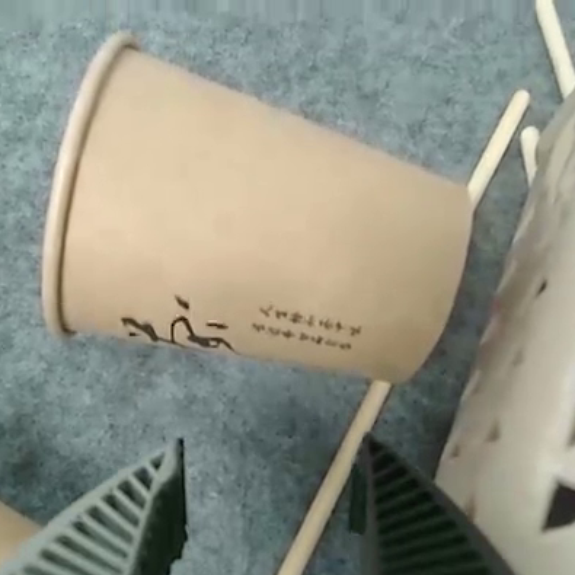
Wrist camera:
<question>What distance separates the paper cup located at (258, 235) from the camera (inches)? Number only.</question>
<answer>5.4</answer>
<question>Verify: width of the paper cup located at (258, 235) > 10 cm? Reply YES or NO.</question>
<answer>NO</answer>
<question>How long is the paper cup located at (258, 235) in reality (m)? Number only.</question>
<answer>0.086</answer>
